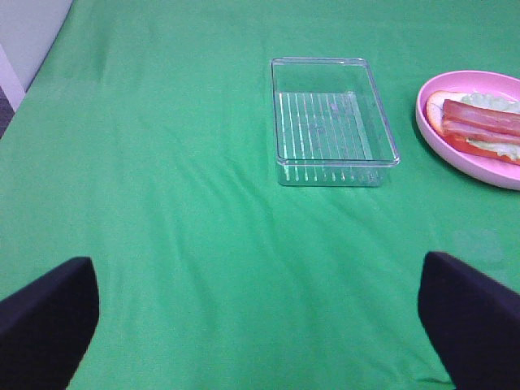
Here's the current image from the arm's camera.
remaining stroke from the jaw tips to the plate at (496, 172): 12.7 inches
L/R of the plate w.r.t. gripper: right
